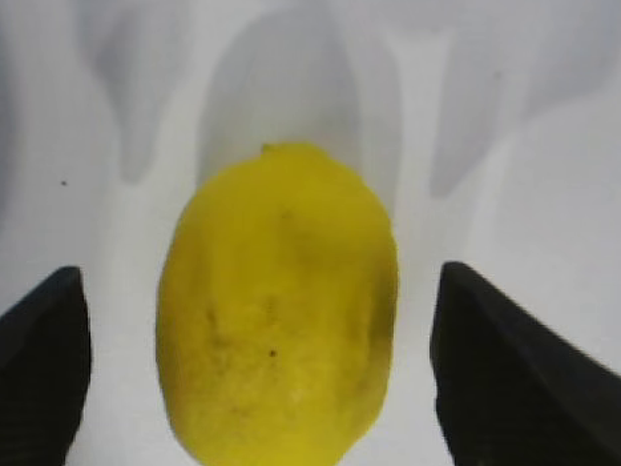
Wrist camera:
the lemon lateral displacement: right 0.3 centimetres
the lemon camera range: 10.7 centimetres
